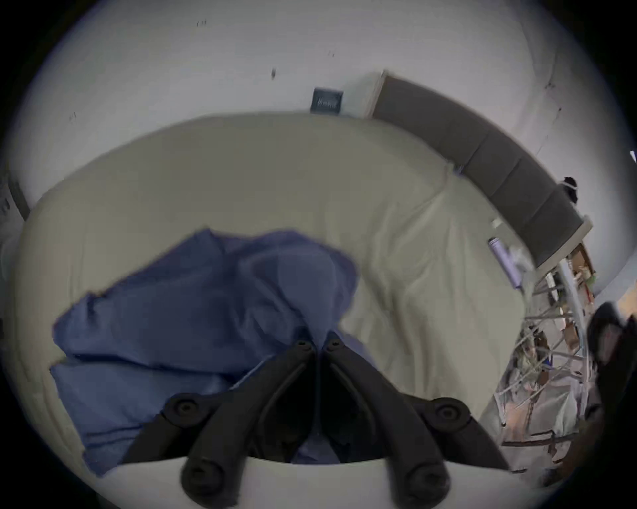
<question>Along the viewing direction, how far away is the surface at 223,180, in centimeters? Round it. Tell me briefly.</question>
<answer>The range from the camera to the surface at 223,180 is 28 cm.</answer>
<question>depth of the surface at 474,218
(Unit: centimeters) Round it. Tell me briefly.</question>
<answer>From the viewpoint of this photo, the surface at 474,218 is 40 cm away.</answer>
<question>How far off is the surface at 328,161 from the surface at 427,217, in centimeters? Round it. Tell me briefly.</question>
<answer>Measured in 3D, the distance from the surface at 427,217 to the surface at 328,161 is 24 cm.</answer>
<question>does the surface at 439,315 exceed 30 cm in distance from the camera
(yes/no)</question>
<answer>no</answer>
